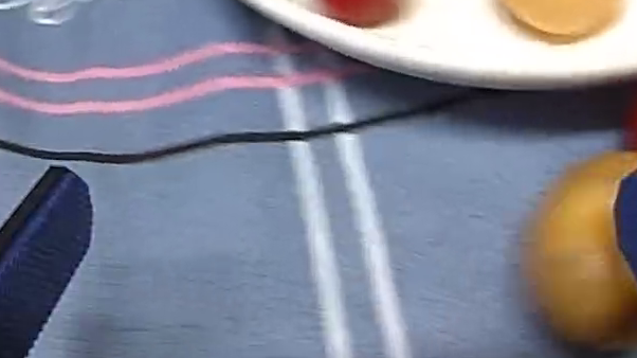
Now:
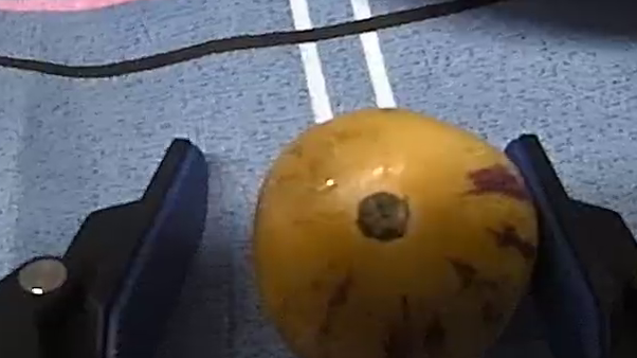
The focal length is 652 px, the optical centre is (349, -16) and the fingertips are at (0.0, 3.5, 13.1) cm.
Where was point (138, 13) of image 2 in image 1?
[164, 115]
